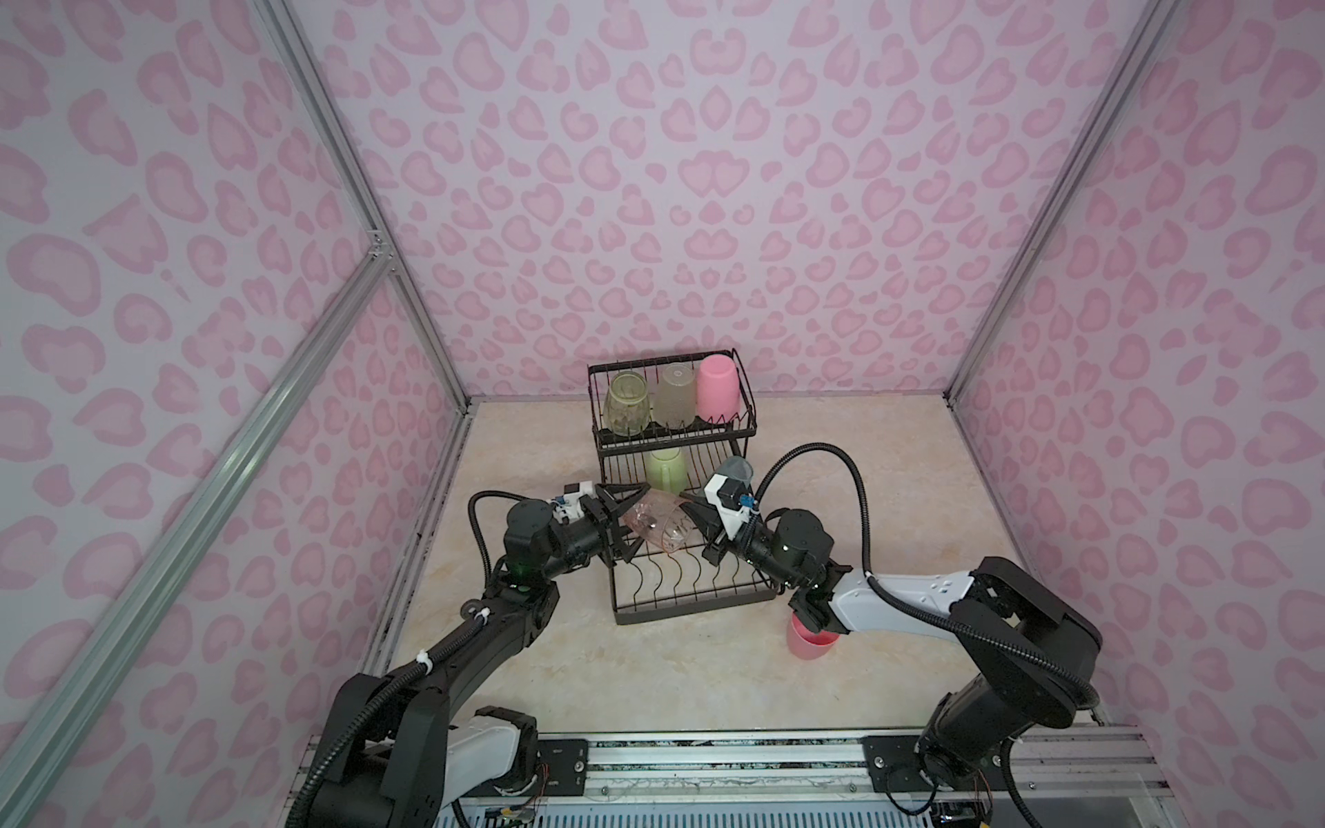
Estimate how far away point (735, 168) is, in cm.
88.2
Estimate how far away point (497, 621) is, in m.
0.578
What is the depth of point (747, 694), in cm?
81.8
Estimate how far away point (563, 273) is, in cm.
101.8
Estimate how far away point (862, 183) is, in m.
0.896
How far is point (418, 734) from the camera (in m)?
0.417
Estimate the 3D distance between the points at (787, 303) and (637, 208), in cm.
36.1
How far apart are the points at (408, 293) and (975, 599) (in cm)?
105.8
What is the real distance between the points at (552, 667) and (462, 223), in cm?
79.3
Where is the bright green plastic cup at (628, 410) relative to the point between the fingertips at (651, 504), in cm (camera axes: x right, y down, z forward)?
-4.2, -14.6, 5.4
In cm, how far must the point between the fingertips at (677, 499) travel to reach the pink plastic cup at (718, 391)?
21.3
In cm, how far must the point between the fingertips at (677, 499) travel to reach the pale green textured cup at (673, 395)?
19.2
